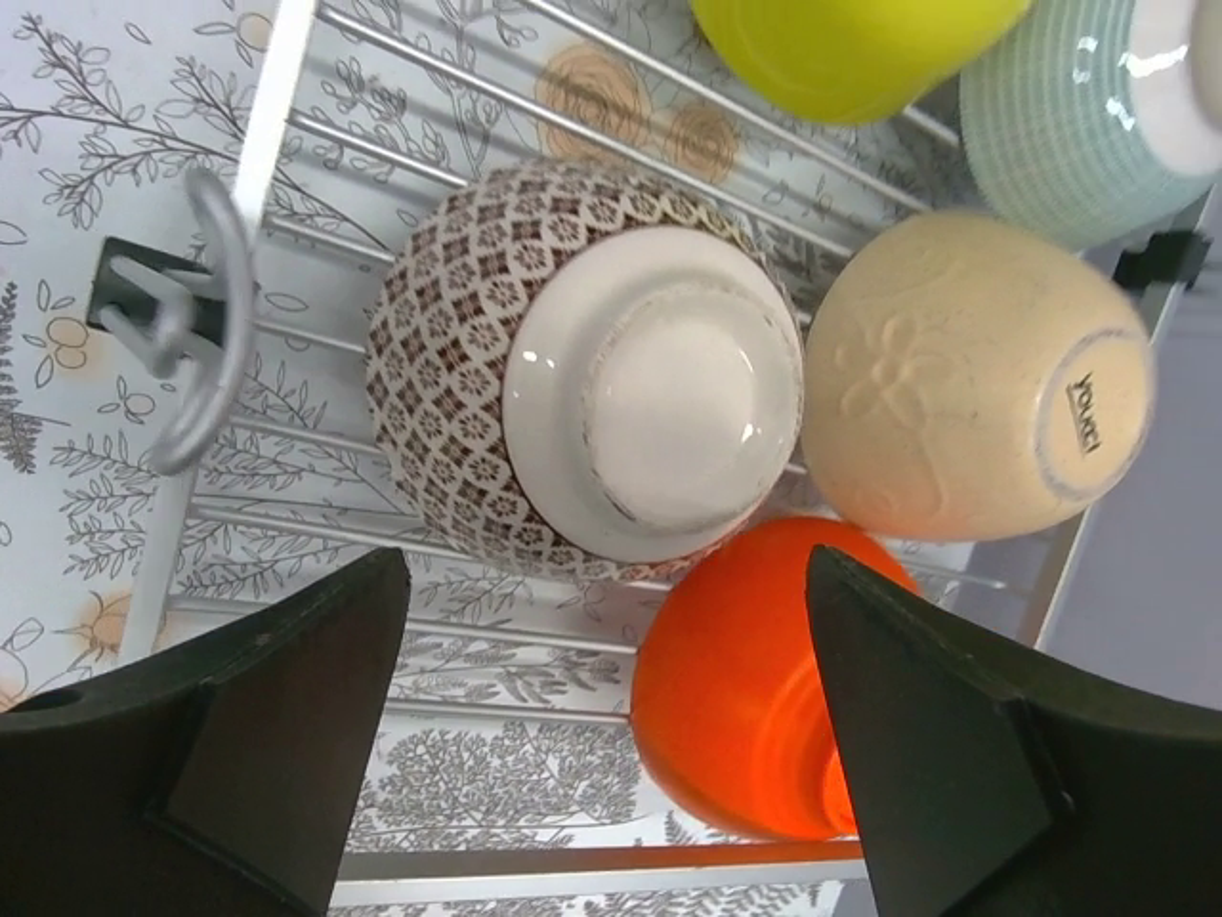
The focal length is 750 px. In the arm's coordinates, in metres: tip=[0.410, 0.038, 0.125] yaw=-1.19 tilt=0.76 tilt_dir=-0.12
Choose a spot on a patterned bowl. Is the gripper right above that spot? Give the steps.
Patterned bowl: at (583, 377)
Where the gripper would land: (577, 542)
Gap right in the image ≈ -0.004 m
Gap up in the image ≈ 0.037 m
Image right, in the arm's axes = (cos(yaw), sin(yaw)) = (cos(-1.19), sin(-1.19)) = (0.372, -0.928)
Image up, in the arm's axes = (-sin(yaw), cos(yaw)) = (0.928, 0.372)
Move = gap right × image right + gap up × image up = -0.004 × (0.372, -0.928) + 0.037 × (0.928, 0.372) = (0.033, 0.017) m
New position = tip + move = (0.410, 0.038) + (0.033, 0.017) = (0.443, 0.055) m
Length of the move = √(0.033² + 0.017²) = 0.037 m
Lined up (within 0.02 m)? 0.037 ≥ 0.02, so no
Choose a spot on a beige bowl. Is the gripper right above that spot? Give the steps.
Beige bowl: at (982, 363)
Where the gripper would land: (577, 542)
Gap right in the image ≈ 0.116 m
Gap up in the image ≈ 0.035 m
Image right, in the arm's axes = (cos(yaw), sin(yaw)) = (cos(-1.19), sin(-1.19)) = (0.372, -0.928)
Image up, in the arm's axes = (-sin(yaw), cos(yaw)) = (0.928, 0.372)
Move = gap right × image right + gap up × image up = 0.116 × (0.372, -0.928) + 0.035 × (0.928, 0.372) = (0.076, -0.095) m
New position = tip + move = (0.410, 0.038) + (0.076, -0.095) = (0.486, -0.057) m
Length of the move = √(0.076² + (-0.095)²) = 0.122 m
Lined up (within 0.02 m)? 0.122 ≥ 0.02, so no
